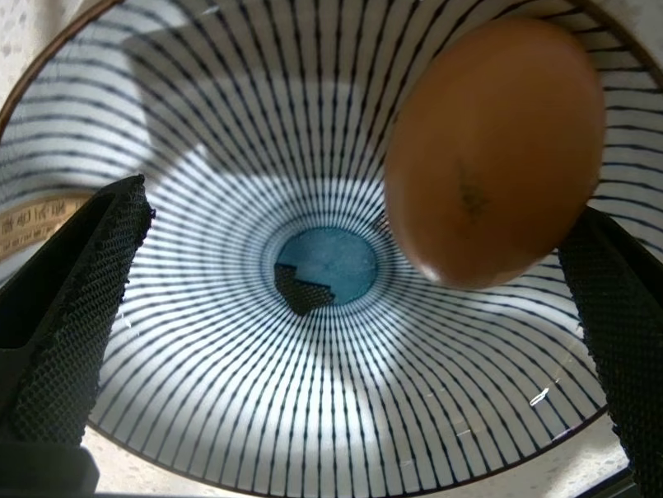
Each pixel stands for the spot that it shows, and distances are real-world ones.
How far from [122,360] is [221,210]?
6.7 cm

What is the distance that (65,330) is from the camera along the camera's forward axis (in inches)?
3.29

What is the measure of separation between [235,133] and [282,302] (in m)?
0.061

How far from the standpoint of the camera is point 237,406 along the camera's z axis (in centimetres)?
19.4

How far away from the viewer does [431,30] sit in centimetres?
12.4

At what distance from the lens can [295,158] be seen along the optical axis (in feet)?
0.478

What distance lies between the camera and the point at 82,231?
4.03 inches

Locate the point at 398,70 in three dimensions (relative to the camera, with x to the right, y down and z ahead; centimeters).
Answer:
(1.6, -4.4, 13.1)

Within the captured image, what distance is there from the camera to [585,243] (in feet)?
0.379

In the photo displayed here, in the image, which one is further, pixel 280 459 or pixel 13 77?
pixel 280 459

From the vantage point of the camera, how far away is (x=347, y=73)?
132mm

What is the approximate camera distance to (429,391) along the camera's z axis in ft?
0.631

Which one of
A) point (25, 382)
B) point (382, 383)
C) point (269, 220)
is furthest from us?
point (382, 383)

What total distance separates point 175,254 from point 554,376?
126 millimetres

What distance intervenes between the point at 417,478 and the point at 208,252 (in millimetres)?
111

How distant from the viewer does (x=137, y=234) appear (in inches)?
4.84

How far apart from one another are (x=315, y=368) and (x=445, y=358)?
0.151 ft

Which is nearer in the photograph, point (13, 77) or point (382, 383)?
point (13, 77)

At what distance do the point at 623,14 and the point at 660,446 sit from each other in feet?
0.327

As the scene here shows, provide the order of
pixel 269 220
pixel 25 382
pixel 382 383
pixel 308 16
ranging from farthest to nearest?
1. pixel 382 383
2. pixel 269 220
3. pixel 308 16
4. pixel 25 382

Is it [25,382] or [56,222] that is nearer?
[25,382]

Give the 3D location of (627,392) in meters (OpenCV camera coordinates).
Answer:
(0.053, 0.026, 0.098)

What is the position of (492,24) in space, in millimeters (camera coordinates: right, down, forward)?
(34, -48, 113)
